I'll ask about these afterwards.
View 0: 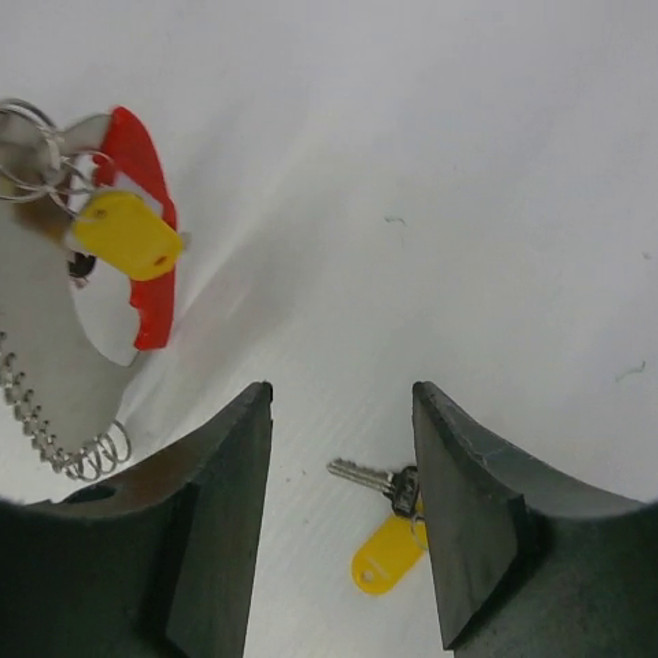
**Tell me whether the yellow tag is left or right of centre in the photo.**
Left

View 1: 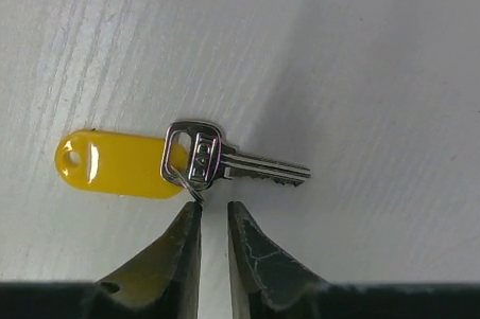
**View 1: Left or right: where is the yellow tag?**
Left

